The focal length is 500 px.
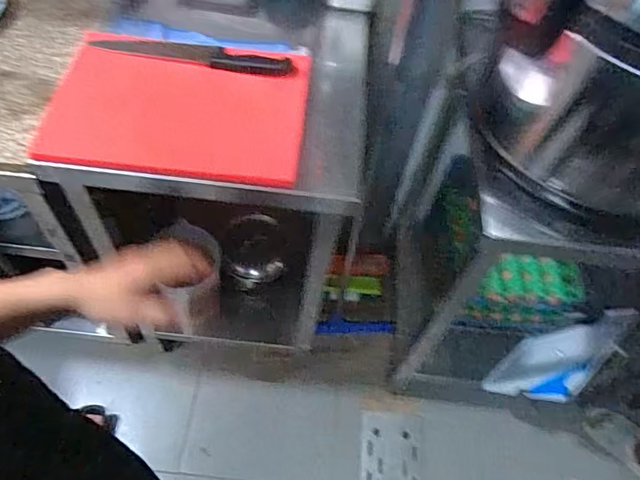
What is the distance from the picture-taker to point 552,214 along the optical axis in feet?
2.457

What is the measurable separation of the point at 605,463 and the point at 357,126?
3.790 feet

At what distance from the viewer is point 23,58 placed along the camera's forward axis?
2.693ft

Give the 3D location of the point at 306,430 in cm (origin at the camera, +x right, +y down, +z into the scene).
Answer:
(-3.9, 53.7, 140.3)

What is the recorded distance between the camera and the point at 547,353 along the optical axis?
1274 millimetres

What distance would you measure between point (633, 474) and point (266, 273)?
1.086m

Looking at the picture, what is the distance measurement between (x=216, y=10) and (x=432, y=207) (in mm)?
735

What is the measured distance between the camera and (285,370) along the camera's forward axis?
1.473 m

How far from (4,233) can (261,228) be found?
23.22 inches

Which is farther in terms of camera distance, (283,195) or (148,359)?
(148,359)

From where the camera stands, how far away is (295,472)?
1.342 metres

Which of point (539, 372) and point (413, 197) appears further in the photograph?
point (413, 197)

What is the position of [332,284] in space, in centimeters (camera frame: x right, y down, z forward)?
(3.7, 13.5, 152.2)

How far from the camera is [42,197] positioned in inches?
30.63

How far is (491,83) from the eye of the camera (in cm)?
95.2

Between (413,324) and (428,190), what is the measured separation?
0.397m

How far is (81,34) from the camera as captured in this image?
2.795 ft

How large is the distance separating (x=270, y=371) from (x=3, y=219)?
80.9 cm

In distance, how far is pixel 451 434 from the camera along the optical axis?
141.5 cm

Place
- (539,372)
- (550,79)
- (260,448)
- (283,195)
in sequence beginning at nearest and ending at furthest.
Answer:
(283,195)
(550,79)
(539,372)
(260,448)

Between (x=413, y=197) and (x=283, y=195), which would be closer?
(x=283, y=195)

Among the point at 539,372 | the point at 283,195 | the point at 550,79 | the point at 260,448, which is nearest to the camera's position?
the point at 283,195

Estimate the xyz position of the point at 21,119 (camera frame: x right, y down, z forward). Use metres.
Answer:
(-0.461, -0.187, 0.755)
